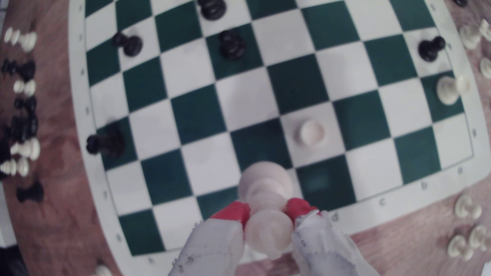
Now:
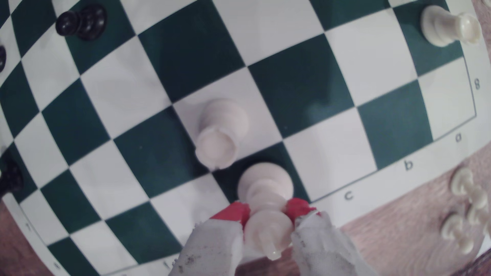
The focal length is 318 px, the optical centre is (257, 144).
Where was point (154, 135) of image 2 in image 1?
[261, 134]
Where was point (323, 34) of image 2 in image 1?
[377, 90]
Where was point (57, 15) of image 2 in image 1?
[205, 34]
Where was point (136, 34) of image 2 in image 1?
[265, 66]
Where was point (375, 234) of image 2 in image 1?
[398, 239]
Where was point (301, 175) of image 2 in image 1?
[353, 180]
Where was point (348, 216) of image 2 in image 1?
[381, 219]
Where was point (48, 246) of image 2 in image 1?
[119, 217]
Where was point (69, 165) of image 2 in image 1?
[181, 145]
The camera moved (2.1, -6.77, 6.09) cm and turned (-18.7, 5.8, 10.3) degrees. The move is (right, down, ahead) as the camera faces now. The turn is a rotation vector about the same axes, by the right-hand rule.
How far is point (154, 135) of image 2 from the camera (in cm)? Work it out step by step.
Same point in image 1: (261, 134)
Lens distortion: too large to triangulate
Depth: about 13.6 cm
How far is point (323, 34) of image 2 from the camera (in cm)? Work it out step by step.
Same point in image 1: (377, 90)
Lens distortion: too large to triangulate
Depth: about 12.3 cm
